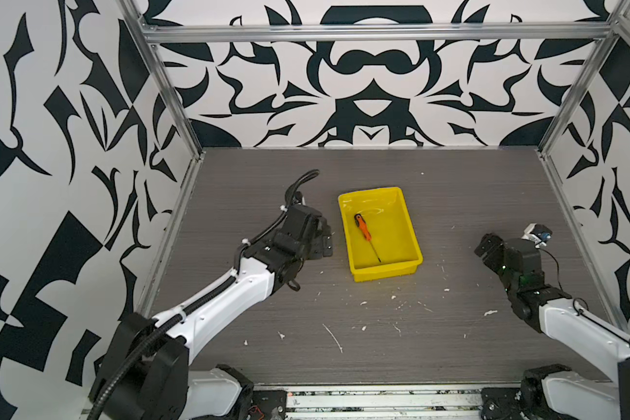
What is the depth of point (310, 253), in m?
0.790
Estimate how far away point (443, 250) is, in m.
0.999
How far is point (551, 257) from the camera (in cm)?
77.5
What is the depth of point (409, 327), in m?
0.865
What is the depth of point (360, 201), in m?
1.086
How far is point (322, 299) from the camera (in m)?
0.910
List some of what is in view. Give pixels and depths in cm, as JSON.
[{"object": "orange handled screwdriver", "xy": [358, 219], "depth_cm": 103.0}, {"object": "yellow plastic bin", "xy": [381, 241], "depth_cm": 101.9}]
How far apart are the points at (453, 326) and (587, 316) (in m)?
0.354
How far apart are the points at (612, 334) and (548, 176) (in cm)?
77.2
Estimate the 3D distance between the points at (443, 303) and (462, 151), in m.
0.546
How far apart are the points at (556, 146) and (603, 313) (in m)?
0.565
